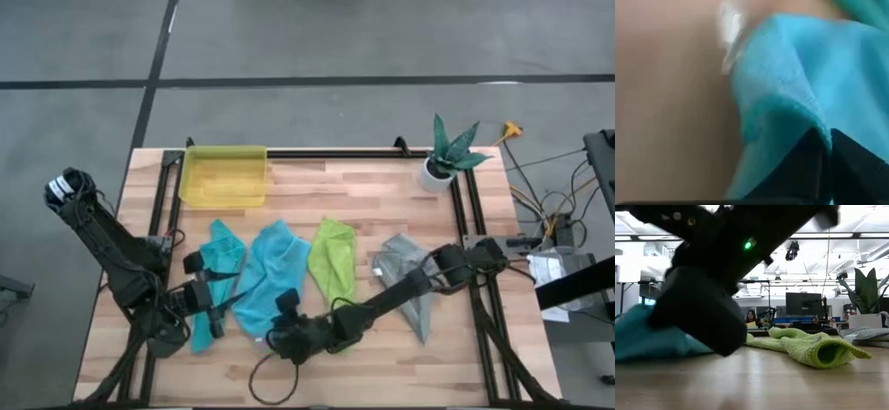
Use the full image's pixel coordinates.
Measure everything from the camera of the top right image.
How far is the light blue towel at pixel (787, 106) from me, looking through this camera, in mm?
102 millimeters

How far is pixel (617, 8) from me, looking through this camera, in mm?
124 millimeters

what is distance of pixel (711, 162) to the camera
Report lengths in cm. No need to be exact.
13 centimeters

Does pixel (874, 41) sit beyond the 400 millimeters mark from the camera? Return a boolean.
False

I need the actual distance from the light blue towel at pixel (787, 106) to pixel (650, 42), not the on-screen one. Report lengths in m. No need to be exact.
0.07 meters

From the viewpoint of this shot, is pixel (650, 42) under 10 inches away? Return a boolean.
True

